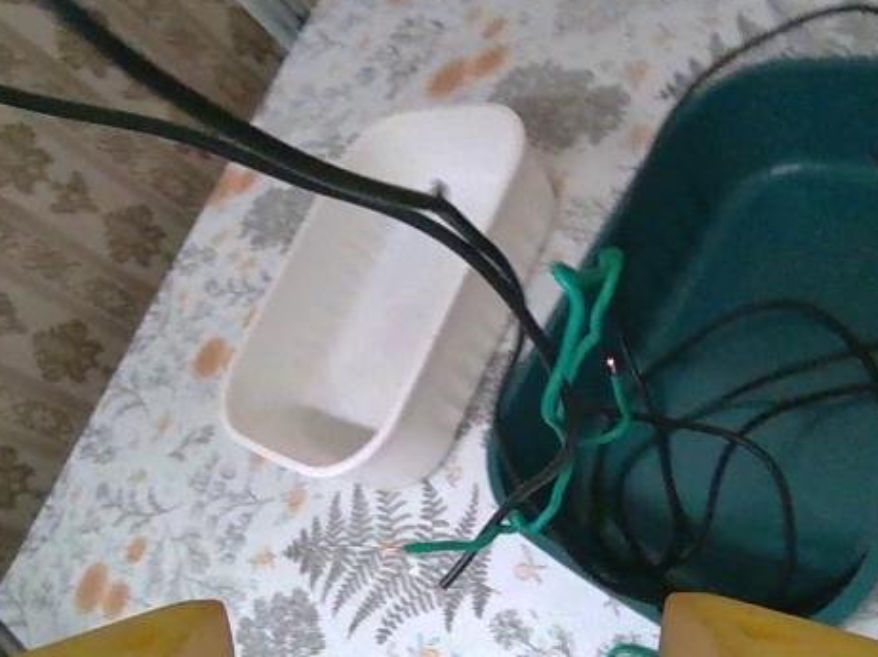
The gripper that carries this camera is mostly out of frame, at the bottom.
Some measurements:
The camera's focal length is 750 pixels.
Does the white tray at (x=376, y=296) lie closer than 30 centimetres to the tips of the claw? no
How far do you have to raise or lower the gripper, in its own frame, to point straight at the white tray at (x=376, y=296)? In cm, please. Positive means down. 11.6
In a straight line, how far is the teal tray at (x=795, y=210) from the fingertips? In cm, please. 34.2
